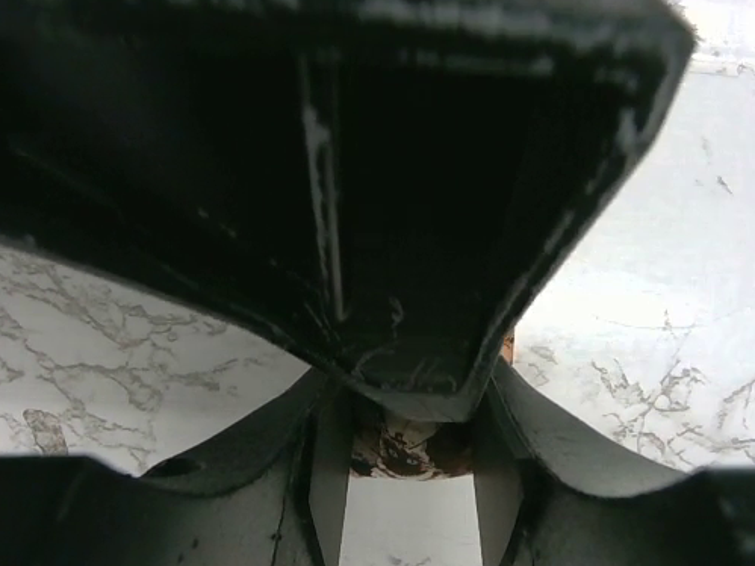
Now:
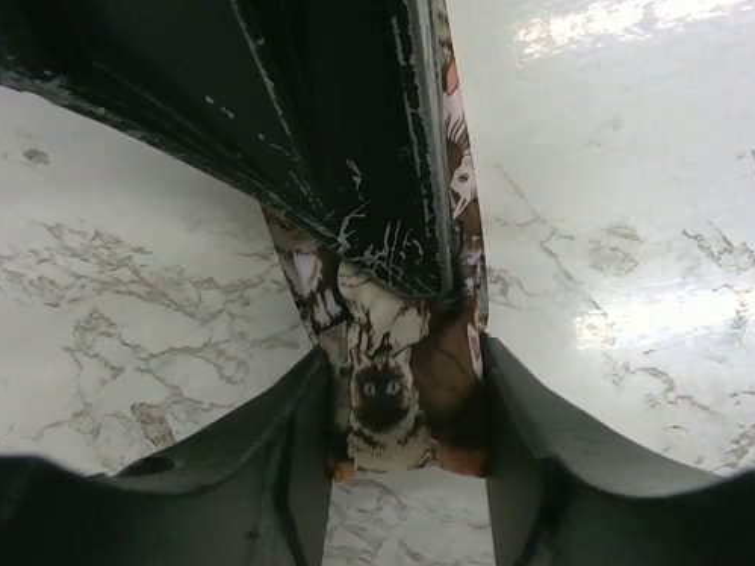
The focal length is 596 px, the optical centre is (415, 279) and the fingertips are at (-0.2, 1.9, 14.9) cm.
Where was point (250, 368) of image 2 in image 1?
[163, 399]
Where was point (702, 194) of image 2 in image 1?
[616, 335]
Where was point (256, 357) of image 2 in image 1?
[172, 390]
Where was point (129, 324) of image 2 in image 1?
[38, 331]
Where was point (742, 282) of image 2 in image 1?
[627, 414]
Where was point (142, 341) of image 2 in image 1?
[50, 350]
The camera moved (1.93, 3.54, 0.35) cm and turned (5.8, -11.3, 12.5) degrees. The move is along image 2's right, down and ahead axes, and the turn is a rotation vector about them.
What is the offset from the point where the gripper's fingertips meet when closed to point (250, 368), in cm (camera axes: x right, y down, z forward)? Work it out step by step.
In image 1: (163, 399)
Lens distortion: small
Without the rotation = (163, 399) rotated by (-5.8, 11.3, -12.5) degrees = (323, 493)
Shift in y = 493 - 368 = 125 px
Pixels from centre = 493 - 279 = 214 px
Depth = (focal length · move down - pixels from centre · move ahead) / shift = (596 · 3.54 - 214 · 0.35) / 125 = (2109.84 - 74.9) / 125 = 2034.94 / 125 = 16.3 cm
Right of the camera = (x - centre x) · depth / focal length = (250 - 415) · 16.3 / 596 = -4.5 cm
Down from the camera = (y - centre y) · depth / focal length = (368 - 279) · 16.3 / 596 = 2.4 cm
Offset = (right, down, depth) - fingertips = (-4.5, 2.4, 16.3) - (-0.2, 1.9, 14.9) = (-4.3, 0.5, 1.4) cm
Would the fingertips close on that exact spot? maybe
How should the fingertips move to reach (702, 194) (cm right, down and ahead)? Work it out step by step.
In image 1: (616, 335)
Lens distortion: small
Without the rotation = (616, 335) rotated by (-5.8, 11.3, -12.5) degrees = (776, 341)
Shift in y = 341 - 194 = 147 px
Pixels from centre = 341 - 279 = 62 px
Depth = (focal length · move down - pixels from centre · move ahead) / shift = (596 · 3.54 - 62 · 0.35) / 147 = (2109.84 - 21.7) / 147 = 2088.14 / 147 = 14.2 cm
Right of the camera = (x - centre x) · depth / focal length = (702 - 415) · 14.2 / 596 = 6.8 cm
Down from the camera = (y - centre y) · depth / focal length = (194 - 279) · 14.2 / 596 = -2.0 cm
Offset = (right, down, depth) - fingertips = (6.8, -2.0, 14.2) - (-0.2, 1.9, 14.9) = (7.0, -3.9, -0.7) cm
Would the fingertips close on that exact spot? no
